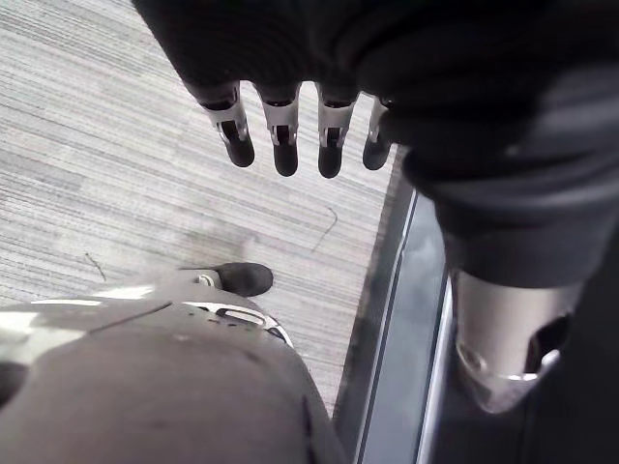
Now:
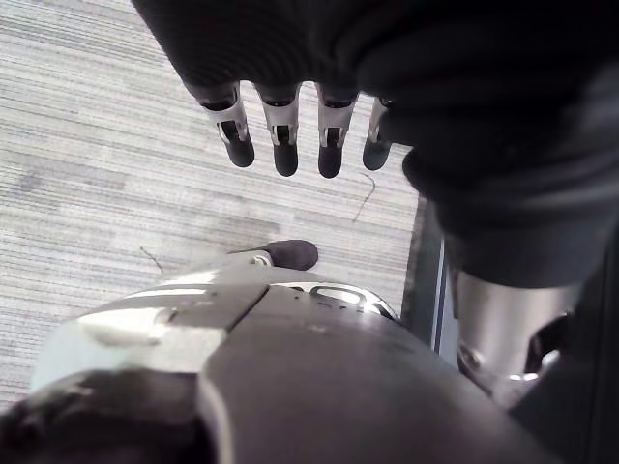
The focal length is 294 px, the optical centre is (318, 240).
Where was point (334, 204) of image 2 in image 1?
[295, 232]
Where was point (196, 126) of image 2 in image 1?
[167, 138]
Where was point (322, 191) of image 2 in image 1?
[285, 219]
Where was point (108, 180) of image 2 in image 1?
[63, 180]
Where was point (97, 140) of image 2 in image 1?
[59, 139]
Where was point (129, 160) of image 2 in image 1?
[89, 163]
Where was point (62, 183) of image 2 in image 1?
[13, 177]
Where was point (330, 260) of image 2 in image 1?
[285, 287]
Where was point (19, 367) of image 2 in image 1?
out of view
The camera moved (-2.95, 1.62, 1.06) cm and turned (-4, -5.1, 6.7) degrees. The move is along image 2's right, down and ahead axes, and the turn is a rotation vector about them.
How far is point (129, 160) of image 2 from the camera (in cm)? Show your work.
In image 1: (89, 163)
Lens distortion: small
Without the rotation = (89, 163) rotated by (4, 5.1, -6.7) degrees = (117, 171)
Parallax in x = 117 - 129 = -12 px
Pixels from centre = 117 - 318 = -201 px
Depth = (focal length · move right - pixels from centre · move ahead) / parallax = (294 · (-2.95) - (-201) · 1.06) / (-12) = (-867.3 - (-213.06)) / (-12) = -654.24 / (-12) = 54.5 cm
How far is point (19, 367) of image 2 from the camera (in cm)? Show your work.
In image 1: out of view, so can't triangulate
Depth ≈ 48.9 cm
